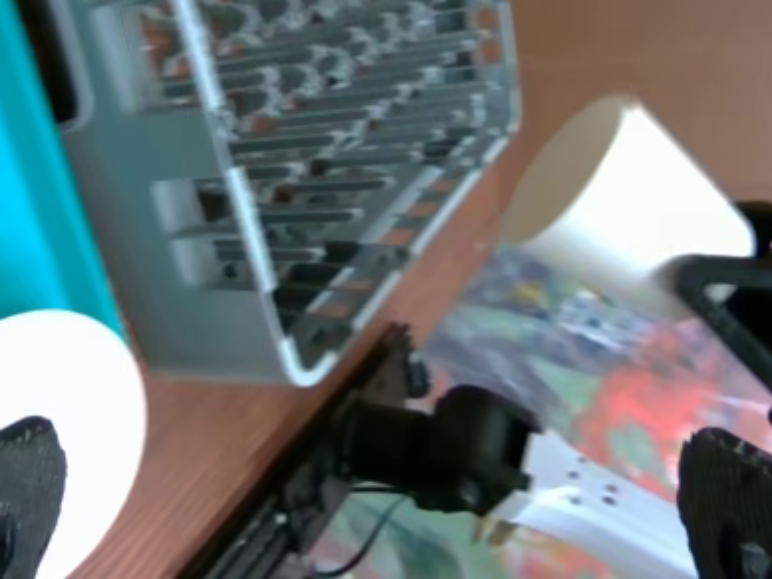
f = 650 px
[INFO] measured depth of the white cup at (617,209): 26 centimetres
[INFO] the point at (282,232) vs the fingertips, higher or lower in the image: higher
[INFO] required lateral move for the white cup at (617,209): right
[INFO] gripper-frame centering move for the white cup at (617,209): right by 10 centimetres and down by 4 centimetres
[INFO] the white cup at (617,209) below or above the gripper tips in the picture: above
